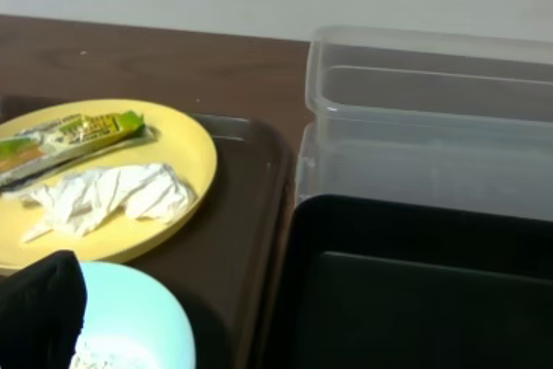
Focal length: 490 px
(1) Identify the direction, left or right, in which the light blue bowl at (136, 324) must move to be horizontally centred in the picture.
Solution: right
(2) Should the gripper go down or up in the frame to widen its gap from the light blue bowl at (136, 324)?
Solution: up
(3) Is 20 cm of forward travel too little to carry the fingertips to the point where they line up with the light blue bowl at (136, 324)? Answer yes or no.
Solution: No.
